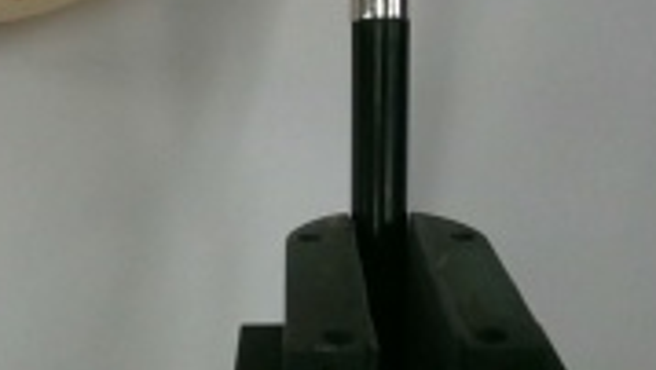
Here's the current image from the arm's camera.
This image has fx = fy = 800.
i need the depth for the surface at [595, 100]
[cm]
17.8

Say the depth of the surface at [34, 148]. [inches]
6.6

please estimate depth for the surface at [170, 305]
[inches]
6.3

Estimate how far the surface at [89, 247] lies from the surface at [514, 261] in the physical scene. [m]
0.089

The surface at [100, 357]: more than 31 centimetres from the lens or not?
No

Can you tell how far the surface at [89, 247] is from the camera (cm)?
16.2

